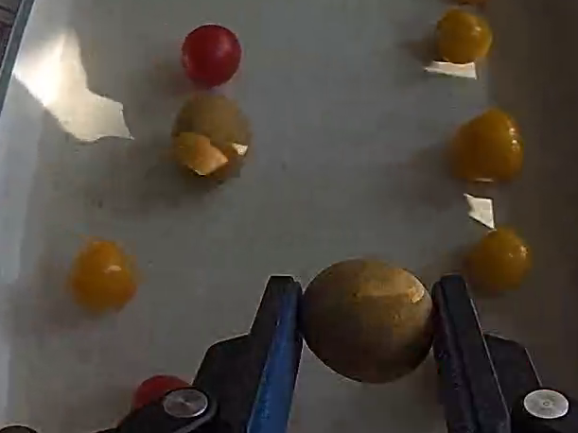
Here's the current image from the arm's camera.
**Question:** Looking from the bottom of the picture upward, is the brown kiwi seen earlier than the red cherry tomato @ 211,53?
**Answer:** yes

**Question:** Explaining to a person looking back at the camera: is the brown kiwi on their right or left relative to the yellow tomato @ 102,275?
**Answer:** left

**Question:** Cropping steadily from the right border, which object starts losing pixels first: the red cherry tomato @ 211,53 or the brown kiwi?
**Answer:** the brown kiwi

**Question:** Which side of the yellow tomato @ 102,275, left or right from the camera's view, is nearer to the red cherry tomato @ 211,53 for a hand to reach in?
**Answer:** right

